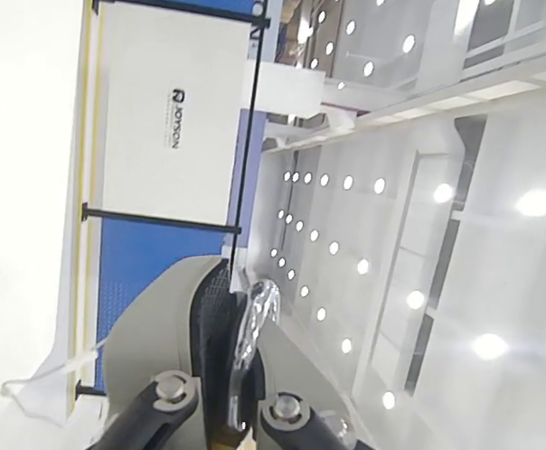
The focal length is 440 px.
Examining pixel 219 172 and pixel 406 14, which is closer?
pixel 219 172

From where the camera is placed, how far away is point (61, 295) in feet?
9.902

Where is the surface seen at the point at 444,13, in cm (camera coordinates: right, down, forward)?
(270.8, -333.3, 756.7)

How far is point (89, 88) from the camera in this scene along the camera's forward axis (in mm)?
3024

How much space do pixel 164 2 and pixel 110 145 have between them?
0.984m

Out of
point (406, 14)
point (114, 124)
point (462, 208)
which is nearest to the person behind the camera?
point (114, 124)

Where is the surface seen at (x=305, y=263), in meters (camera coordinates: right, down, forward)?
(0.806, 0.969, 10.968)

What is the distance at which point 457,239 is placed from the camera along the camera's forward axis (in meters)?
7.084

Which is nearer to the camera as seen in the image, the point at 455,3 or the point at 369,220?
the point at 455,3

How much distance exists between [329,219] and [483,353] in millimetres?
5198

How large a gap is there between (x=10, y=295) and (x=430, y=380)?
757.5cm

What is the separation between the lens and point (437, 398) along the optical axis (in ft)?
22.485

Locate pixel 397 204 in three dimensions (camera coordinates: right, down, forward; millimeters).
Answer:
(2340, -361, 8524)

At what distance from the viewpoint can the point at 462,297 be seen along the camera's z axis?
6.786 m

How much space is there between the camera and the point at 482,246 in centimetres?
661.8

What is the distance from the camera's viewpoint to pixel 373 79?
954.8cm

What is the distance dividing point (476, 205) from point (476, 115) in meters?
1.442

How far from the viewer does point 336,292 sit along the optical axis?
1006.3 cm

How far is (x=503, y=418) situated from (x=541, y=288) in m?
1.837

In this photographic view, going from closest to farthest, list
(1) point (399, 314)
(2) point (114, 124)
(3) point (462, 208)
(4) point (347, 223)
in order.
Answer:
(2) point (114, 124), (3) point (462, 208), (1) point (399, 314), (4) point (347, 223)

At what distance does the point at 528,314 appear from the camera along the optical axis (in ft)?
18.784

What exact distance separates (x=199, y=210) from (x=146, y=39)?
1.180m

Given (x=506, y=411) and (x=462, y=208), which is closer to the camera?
(x=506, y=411)
